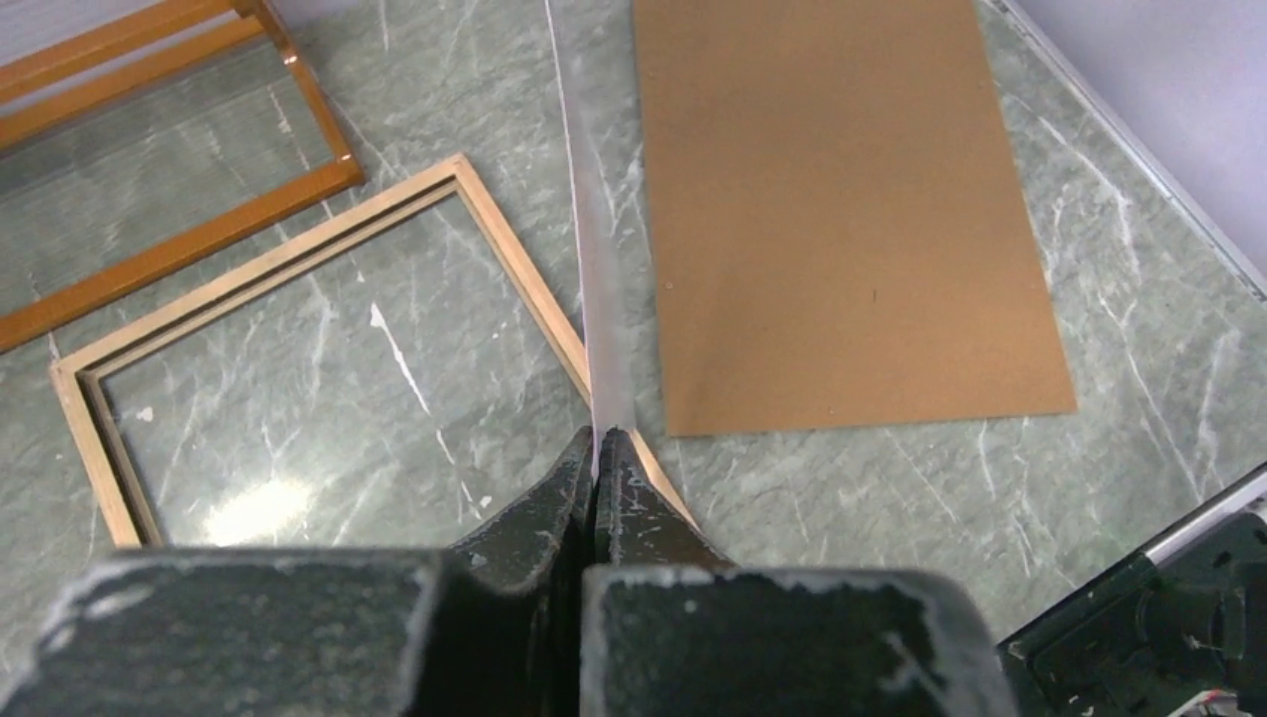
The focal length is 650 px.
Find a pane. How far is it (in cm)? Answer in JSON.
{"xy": [354, 414], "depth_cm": 46.7}
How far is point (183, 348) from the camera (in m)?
0.480
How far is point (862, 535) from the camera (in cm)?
44.8
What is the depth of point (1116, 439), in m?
0.468
